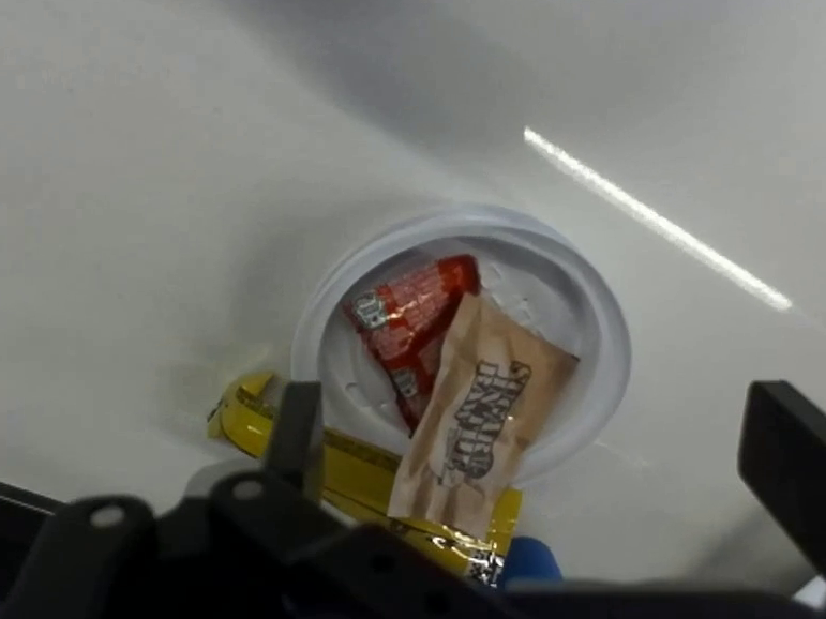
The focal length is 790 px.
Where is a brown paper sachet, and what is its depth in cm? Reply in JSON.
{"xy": [506, 374], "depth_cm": 21.4}
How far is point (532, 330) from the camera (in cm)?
22.1
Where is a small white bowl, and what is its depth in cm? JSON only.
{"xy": [539, 280], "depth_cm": 21.1}
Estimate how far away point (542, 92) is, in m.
0.205
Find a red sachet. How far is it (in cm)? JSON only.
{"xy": [401, 315], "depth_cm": 20.4}
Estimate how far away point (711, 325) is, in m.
0.248
